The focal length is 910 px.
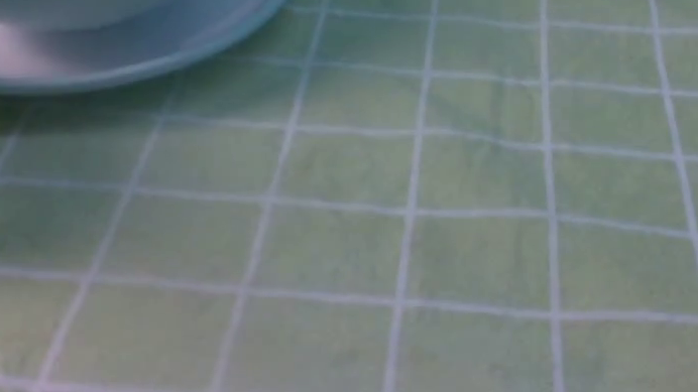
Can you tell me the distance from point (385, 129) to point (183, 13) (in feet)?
0.327

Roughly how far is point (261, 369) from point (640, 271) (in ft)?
0.405

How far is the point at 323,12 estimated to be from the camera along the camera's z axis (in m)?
0.400

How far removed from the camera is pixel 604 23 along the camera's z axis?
0.390 m

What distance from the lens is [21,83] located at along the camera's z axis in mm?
334

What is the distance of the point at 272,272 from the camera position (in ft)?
0.967

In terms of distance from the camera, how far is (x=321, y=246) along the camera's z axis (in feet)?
0.991

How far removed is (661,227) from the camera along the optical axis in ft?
0.995

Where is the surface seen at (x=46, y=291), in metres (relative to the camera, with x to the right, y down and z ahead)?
(-0.092, 0.029, 0.292)

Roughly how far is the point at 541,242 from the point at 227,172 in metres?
0.113

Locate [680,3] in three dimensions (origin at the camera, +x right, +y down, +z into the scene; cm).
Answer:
(15.0, -8.8, 40.2)

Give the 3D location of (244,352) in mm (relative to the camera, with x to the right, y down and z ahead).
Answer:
(-30, 46, 274)

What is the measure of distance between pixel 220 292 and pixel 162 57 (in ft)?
0.330

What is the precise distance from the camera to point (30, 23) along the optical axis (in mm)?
344

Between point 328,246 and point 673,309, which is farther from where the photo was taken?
point 328,246

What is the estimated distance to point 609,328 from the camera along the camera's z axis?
274 millimetres

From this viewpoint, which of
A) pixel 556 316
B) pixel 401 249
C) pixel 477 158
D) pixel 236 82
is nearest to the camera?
pixel 556 316

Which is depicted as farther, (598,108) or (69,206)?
(598,108)

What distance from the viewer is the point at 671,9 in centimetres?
39.8

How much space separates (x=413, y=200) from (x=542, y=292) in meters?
0.058

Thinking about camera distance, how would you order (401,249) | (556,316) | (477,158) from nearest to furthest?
(556,316), (401,249), (477,158)

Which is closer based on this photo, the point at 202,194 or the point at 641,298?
the point at 641,298

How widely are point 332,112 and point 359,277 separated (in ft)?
0.274
